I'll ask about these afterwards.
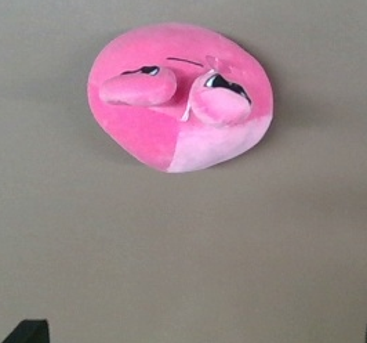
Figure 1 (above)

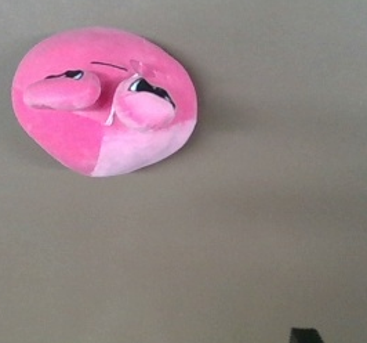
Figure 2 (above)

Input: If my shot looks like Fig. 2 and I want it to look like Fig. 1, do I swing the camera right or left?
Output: left
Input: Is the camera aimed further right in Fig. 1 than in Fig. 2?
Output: no
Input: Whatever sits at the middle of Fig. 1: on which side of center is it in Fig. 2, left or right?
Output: left
